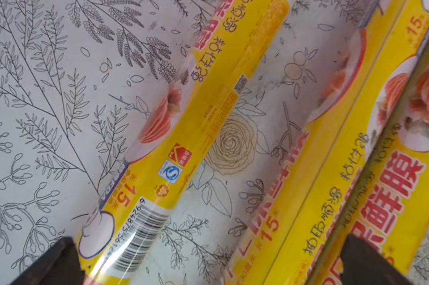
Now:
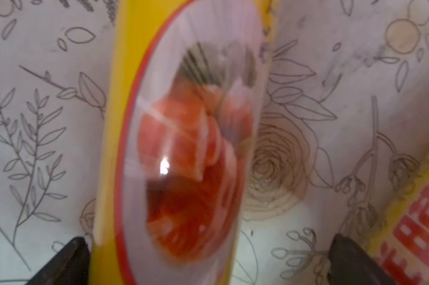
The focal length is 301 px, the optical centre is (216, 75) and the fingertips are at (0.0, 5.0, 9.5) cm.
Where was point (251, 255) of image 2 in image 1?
[227, 196]
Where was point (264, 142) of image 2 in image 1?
[229, 128]
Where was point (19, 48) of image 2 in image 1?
[109, 86]
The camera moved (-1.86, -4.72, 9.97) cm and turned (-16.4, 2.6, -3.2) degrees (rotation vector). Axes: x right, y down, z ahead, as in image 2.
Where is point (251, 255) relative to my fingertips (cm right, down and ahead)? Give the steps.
In image 1: (227, 196)
Lens distortion: small
With the camera's turn undone = (227, 196) rotated by (16.4, -2.6, 3.2) degrees = (209, 104)
Shift in y = 104 − 255 = -151 px
Pixels from centre = 104 − 75 = 29 px
Depth = (focal length × move down − pixels from centre × move ahead) ÷ shift = (301 × (-4.72) − 29 × 9.97) ÷ (-151) = (-1420.72 − 289.13) ÷ (-151) = -1709.85 ÷ (-151) = 11.3 cm
Right of the camera ≈ 1.3 cm
Down from the camera ≈ 6.3 cm
Offset = (right, down, depth) − fingertips = (1.3, 6.3, 11.3) − (0.0, 5.0, 9.5) = (1.3, 1.3, 1.8) cm
Is that point where the fingertips would close? no
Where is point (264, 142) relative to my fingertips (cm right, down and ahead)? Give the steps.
In image 1: (229, 128)
Lens distortion: small
With the camera's turn undone = (229, 128) rotated by (16.4, -2.6, 3.2) degrees = (215, 41)
Shift in y = 41 − 142 = -101 px
Pixels from centre = 41 − 75 = -34 px
Depth = (focal length × move down − pixels from centre × move ahead) ÷ shift = (301 × (-4.72) − (-34) × 9.97) ÷ (-101) = (-1420.72 − (-338.98)) ÷ (-101) = -1081.74 ÷ (-101) = 10.7 cm
Right of the camera ≈ 1.7 cm
Down from the camera ≈ 2.2 cm
Offset = (right, down, depth) − fingertips = (1.7, 2.2, 10.7) − (0.0, 5.0, 9.5) = (1.7, -2.8, 1.2) cm
Is that point where the fingertips would close? no
